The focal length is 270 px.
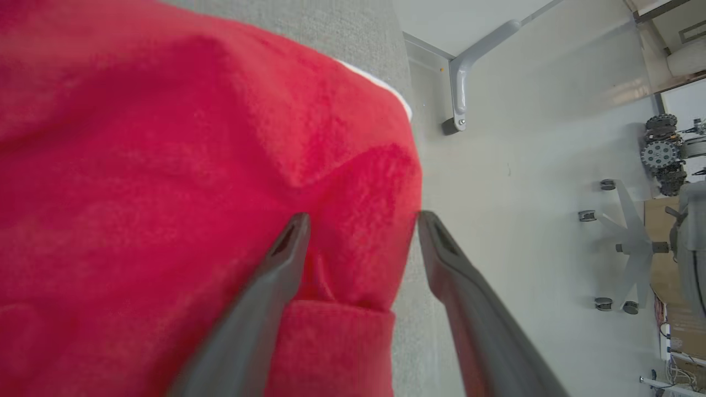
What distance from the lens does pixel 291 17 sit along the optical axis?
0.170 m
